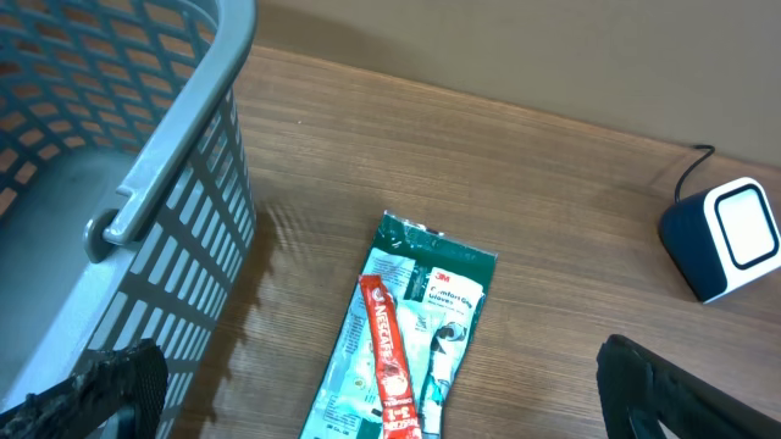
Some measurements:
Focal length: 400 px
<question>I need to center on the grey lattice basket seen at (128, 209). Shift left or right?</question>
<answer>left</answer>
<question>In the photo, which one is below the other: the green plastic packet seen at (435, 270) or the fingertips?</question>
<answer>the fingertips</answer>
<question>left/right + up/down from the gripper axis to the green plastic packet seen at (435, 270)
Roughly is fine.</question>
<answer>5 cm right and 17 cm down</answer>
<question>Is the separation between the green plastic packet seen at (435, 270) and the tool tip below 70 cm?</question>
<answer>yes</answer>
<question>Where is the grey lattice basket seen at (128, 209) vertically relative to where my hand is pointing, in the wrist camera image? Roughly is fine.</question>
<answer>1 cm up</answer>
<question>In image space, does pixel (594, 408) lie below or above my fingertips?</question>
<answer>below</answer>
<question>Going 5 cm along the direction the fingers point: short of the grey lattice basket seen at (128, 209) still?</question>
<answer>yes</answer>
